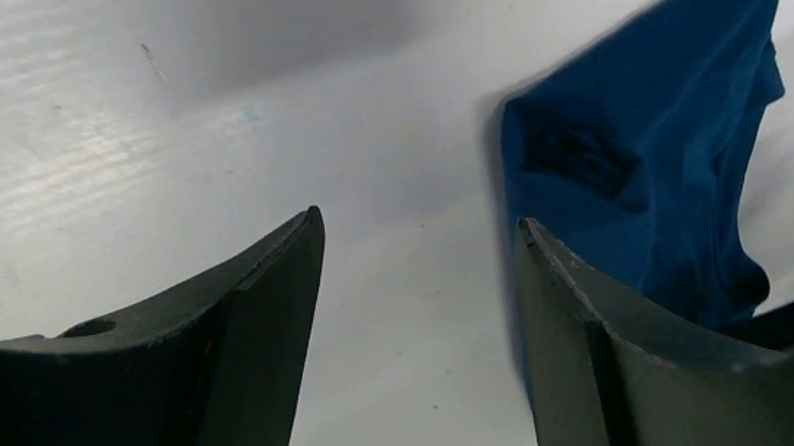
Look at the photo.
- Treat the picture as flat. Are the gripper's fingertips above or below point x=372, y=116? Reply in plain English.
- In the picture, the gripper's fingertips are below point x=372, y=116.
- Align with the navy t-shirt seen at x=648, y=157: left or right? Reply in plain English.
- Horizontally, the navy t-shirt seen at x=648, y=157 is offset from the gripper to the right.
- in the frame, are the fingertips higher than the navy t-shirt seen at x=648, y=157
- No.
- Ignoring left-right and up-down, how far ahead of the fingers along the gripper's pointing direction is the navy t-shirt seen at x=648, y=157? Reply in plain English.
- The approach depth from the fingertips to the navy t-shirt seen at x=648, y=157 is about 9.1 centimeters.
